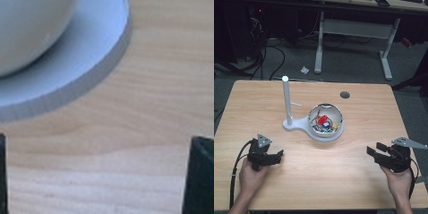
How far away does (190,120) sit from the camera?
0.802 feet

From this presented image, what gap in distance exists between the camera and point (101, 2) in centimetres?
31.7

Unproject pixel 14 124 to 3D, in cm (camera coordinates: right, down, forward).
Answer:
(-6.1, 1.1, 26.4)

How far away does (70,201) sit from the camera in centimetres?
21.7

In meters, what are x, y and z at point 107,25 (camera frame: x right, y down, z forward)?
(-0.001, -0.056, 0.296)

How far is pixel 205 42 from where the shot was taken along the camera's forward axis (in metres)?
0.29

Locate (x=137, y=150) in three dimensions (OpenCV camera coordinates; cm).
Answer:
(1.7, 2.5, 23.5)

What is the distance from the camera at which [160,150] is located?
0.763 ft

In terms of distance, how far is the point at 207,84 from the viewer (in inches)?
10.31

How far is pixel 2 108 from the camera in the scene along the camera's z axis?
25.9 cm

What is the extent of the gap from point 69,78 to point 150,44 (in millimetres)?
68

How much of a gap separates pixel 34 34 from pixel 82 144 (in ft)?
0.23

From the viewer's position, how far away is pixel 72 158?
23.7 centimetres

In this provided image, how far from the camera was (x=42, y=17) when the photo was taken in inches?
9.26
